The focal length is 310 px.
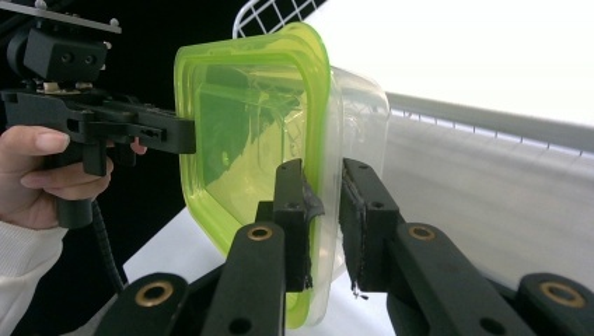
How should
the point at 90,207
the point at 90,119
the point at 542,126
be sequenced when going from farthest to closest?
the point at 90,207, the point at 90,119, the point at 542,126

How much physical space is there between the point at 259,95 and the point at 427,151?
0.287m

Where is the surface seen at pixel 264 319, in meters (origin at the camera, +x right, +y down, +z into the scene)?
(-0.004, 0.020, 0.040)

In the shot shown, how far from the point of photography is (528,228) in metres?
0.279

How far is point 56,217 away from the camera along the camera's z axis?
248mm

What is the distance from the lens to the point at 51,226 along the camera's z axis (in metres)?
0.256

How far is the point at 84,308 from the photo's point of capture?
1173 mm

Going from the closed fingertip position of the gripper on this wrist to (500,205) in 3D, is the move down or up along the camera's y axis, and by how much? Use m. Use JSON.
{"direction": "down", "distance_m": 0.031}

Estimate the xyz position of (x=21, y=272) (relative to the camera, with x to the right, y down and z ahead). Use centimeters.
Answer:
(-24.0, 9.2, 26.5)

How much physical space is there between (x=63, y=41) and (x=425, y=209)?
1.150ft

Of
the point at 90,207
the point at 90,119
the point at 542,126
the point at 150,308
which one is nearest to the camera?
the point at 150,308

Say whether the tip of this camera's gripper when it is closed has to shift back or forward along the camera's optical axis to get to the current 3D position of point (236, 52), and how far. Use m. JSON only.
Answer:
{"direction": "forward", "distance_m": 0.032}

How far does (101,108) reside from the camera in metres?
0.202

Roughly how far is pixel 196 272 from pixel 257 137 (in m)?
0.336

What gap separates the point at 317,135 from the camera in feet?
0.295

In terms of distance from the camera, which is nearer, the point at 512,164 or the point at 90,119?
the point at 90,119

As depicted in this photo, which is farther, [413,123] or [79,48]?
[413,123]

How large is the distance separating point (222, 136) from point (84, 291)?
130.1 centimetres

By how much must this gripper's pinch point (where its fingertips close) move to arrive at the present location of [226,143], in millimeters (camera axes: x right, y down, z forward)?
(-54, -22, 86)

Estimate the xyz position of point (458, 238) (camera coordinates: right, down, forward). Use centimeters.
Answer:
(16.2, 7.1, 30.2)

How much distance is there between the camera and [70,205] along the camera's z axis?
9.25 inches

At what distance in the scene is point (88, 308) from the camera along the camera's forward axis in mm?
1183

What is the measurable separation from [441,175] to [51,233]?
1.311 feet

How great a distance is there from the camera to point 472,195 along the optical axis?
12.75 inches

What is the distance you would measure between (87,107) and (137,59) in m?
0.923

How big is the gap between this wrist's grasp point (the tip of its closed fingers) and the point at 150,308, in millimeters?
74

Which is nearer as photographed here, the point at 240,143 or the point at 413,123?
the point at 240,143
